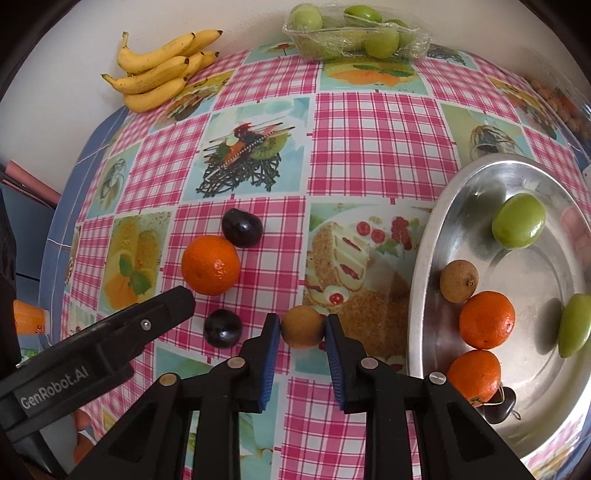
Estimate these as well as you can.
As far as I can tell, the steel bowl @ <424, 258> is 4.0 inches from the camera.
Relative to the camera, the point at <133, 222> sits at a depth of 7.9 inches.
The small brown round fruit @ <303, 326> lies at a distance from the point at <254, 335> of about 1.8 inches.
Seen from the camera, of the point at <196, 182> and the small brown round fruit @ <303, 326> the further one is the point at <196, 182>.
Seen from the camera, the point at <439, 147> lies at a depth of 5.7 inches.
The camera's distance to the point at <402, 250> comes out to 5.4 inches.
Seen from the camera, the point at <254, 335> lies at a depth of 5.7 inches.
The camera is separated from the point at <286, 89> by 7.7 inches.
